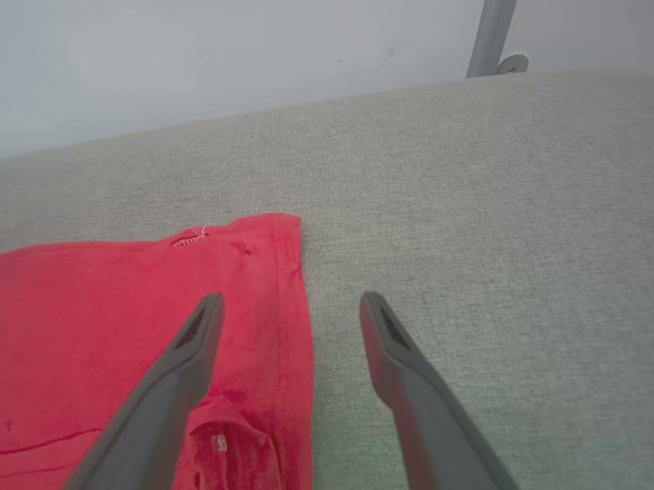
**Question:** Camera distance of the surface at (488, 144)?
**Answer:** About 25.0 centimeters.

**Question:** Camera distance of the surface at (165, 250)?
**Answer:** About 20.1 centimeters.

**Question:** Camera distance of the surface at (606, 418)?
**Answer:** About 15.0 centimeters.

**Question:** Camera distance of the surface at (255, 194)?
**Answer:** About 23.4 centimeters.

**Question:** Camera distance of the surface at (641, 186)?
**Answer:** About 22.1 centimeters.

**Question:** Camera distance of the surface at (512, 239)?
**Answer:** About 20.1 centimeters.

